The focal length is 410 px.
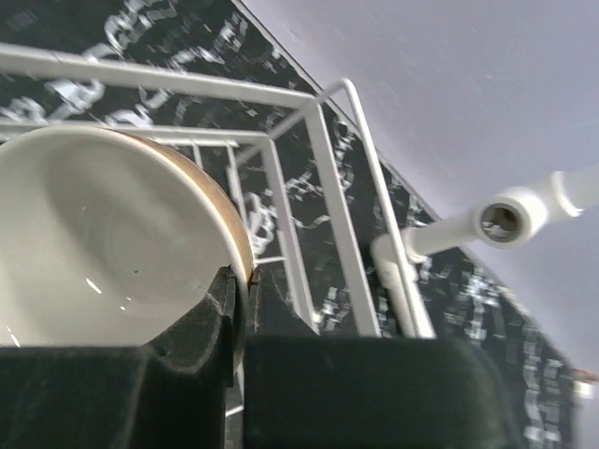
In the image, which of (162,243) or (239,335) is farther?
(162,243)

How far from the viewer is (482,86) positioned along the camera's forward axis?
40.4 centimetres

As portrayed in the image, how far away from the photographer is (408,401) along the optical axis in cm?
3.1

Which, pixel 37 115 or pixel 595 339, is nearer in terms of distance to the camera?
pixel 37 115

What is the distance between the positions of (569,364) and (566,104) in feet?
1.391

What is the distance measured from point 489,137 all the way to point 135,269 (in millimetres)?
392

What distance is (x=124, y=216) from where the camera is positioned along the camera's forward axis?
16.5cm

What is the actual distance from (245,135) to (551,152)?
1.028 feet

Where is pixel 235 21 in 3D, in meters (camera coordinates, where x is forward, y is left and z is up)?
(0.387, 0.062, 0.195)

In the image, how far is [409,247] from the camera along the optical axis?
0.374 m

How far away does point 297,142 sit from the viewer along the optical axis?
0.393 metres

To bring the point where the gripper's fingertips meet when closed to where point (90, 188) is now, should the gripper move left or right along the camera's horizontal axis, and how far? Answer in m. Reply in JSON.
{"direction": "left", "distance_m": 0.063}

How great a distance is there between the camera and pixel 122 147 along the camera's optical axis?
13.3cm

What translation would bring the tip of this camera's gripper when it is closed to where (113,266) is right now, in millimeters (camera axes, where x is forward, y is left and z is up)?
(25, 62, 1)

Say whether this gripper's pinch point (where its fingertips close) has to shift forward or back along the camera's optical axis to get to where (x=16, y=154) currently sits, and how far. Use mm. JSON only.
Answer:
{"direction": "back", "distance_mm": 19}

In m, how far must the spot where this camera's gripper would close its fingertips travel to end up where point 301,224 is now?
0.221

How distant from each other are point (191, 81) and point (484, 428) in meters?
0.203

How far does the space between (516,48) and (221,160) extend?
10.91 inches

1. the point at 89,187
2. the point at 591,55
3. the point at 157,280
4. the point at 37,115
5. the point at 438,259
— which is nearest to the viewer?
the point at 89,187

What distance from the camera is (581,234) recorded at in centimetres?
48.1

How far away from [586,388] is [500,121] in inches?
18.46

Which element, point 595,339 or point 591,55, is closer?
point 591,55

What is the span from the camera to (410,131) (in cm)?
46.4

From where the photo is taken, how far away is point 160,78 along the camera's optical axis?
0.190 meters

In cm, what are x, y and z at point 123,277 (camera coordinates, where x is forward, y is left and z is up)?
(17.4, 7.9, -2.4)

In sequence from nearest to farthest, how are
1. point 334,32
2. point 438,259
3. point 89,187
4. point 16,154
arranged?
1. point 16,154
2. point 89,187
3. point 334,32
4. point 438,259

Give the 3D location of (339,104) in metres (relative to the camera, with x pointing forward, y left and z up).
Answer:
(0.453, -0.043, 0.133)
